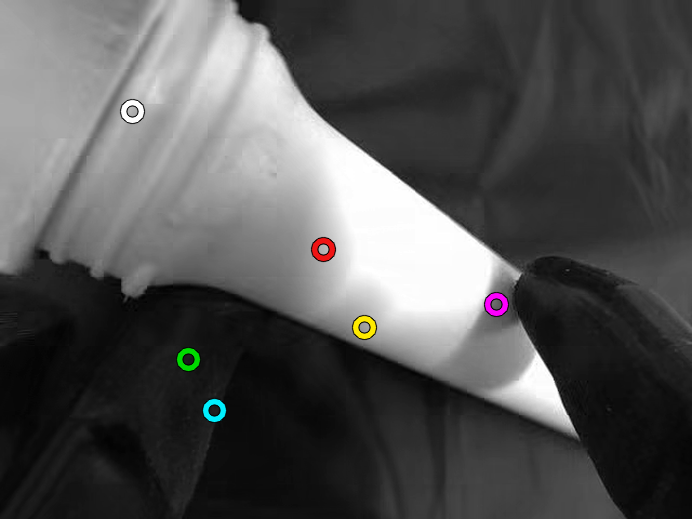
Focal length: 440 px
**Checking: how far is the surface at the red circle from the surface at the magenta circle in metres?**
0.044 m

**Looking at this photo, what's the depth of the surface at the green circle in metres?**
0.063 m

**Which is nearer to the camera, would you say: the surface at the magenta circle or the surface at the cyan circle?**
the surface at the cyan circle

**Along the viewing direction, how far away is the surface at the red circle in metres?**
0.073 m

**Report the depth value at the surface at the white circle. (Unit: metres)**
0.054 m

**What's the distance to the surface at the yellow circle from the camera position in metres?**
0.088 m

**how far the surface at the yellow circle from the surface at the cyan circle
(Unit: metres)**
0.032 m

